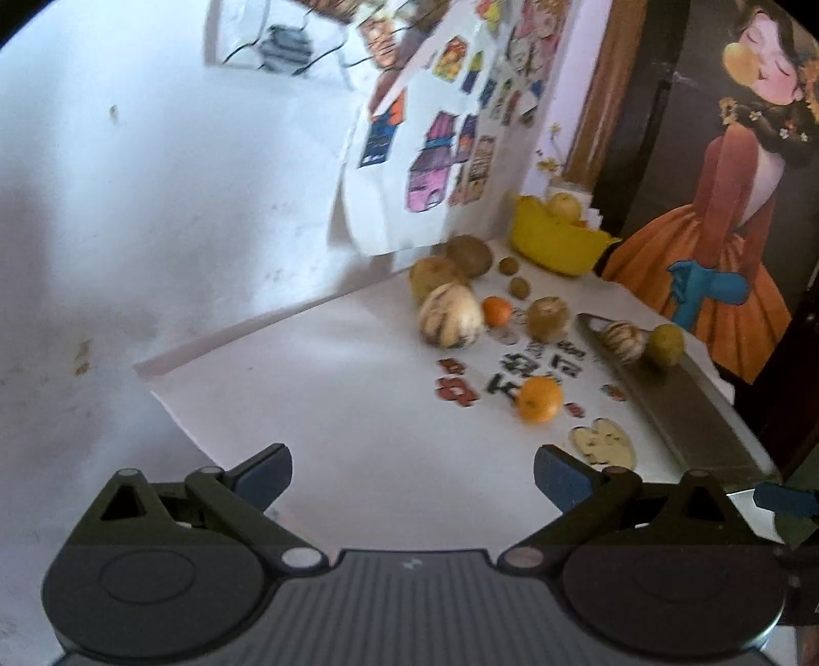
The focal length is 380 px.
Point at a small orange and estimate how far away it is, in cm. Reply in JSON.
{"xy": [497, 311], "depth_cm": 36.4}
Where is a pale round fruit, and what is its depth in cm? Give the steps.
Pixel: (548, 319)
Edge pixels: (547, 296), (547, 344)
Size in the image = 344 - 296 = 48 px
Physical size ~ 4.9 cm
Distance = focal length * physical size / size in the image = 380 * 4.9 / 48 = 38.8 cm
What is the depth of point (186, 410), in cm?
17.6
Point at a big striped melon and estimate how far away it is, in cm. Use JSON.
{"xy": [451, 316], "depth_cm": 28.6}
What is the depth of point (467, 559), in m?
0.06
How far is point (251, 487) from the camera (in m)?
0.10
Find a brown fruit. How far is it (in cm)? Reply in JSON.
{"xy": [438, 274], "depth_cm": 32.9}
